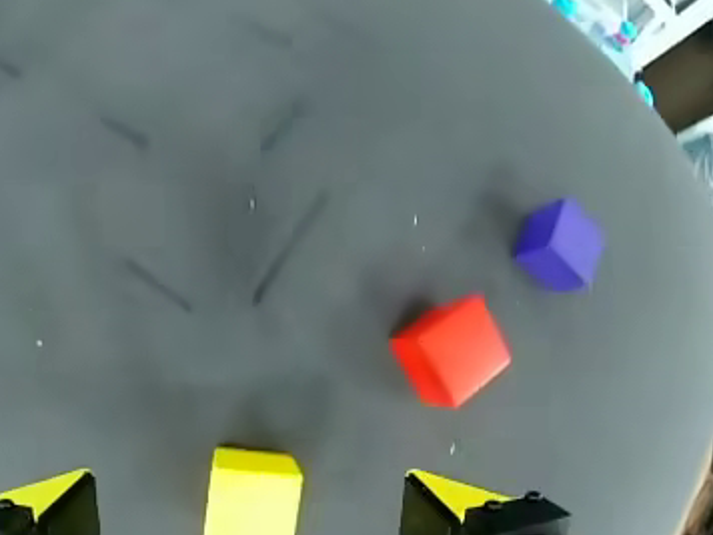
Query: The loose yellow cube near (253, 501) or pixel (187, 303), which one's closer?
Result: the loose yellow cube near (253, 501)
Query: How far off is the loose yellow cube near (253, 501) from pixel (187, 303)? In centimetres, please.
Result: around 8 cm
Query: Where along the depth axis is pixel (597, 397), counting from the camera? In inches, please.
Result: around 8 in
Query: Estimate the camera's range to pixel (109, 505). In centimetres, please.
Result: around 13 cm
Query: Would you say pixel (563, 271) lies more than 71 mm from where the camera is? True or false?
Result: true
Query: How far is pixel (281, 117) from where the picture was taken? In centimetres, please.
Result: around 18 cm
